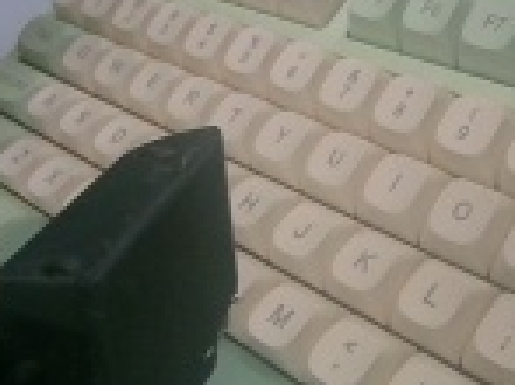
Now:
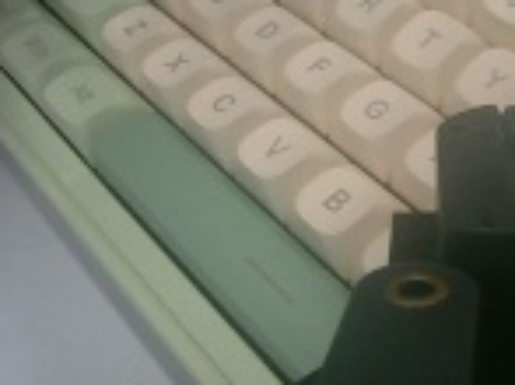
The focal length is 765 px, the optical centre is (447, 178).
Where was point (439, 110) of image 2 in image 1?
[252, 169]
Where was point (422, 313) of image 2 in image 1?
on the gripper
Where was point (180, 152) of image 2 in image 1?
hidden
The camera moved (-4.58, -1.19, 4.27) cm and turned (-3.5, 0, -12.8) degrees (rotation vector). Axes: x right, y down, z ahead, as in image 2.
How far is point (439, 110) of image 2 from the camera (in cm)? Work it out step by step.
Match in image 1: (252, 169)
Lens distortion: small
Without the rotation = (252, 169) rotated by (3.5, 0, 12.8) degrees = (263, 79)
Shift in x = 263 - 439 = -176 px
Pixels from centre = 263 - 447 = -184 px
Depth = (focal length × move right - pixels from centre × move ahead) / shift = (765 × (-4.58) - (-184) × 4.27) / (-176) = (-3503.7 - (-785.68)) / (-176) = -2718.02 / (-176) = 15.4 cm
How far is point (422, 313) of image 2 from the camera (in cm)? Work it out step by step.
Match in image 1: it moves with the camera, so can't triangulate
Depth ≈ 7.0 cm
